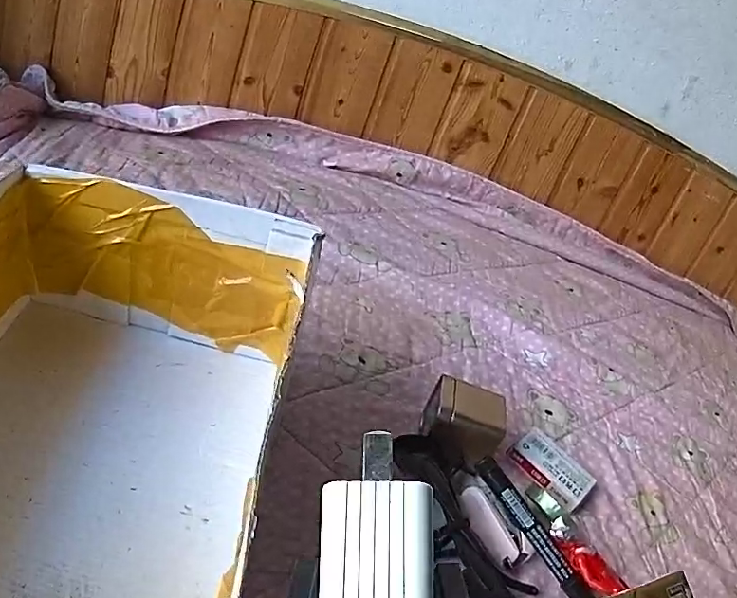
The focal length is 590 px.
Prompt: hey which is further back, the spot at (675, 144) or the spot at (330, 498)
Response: the spot at (675, 144)

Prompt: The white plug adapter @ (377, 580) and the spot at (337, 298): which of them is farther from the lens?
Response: the spot at (337, 298)

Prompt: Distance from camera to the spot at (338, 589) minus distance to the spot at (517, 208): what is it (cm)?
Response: roughly -71.8 centimeters

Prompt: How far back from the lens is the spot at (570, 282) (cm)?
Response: roughly 75.1 centimeters

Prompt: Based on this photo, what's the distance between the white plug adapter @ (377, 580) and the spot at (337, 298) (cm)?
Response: roughly 45.3 centimeters

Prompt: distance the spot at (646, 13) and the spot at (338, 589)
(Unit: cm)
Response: roughly 81.7 centimeters

